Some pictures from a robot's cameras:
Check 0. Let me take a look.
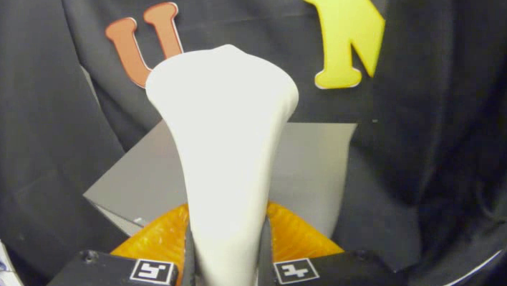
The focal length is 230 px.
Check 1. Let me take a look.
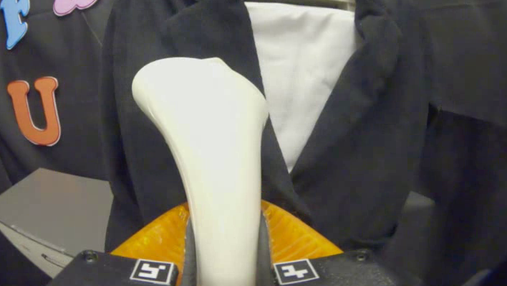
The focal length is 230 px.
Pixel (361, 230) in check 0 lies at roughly 20.3 cm from the camera.
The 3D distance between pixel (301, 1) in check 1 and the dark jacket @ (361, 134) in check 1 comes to 16.7 cm.
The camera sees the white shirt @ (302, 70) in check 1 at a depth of 20.1 cm.
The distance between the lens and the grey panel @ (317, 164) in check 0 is 32.8 cm.
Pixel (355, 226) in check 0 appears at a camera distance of 21.0 cm.
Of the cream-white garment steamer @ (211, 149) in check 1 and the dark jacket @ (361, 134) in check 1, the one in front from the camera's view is the cream-white garment steamer.
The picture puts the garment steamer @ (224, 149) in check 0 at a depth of 11.7 cm.
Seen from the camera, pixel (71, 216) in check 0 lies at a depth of 60.8 cm.
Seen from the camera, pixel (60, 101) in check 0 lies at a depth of 55.5 cm.
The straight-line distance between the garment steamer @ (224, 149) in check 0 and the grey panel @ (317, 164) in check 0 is 23.9 cm.
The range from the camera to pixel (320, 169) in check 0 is 31.8 cm.
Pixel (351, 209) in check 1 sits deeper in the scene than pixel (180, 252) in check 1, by 14.3 cm.
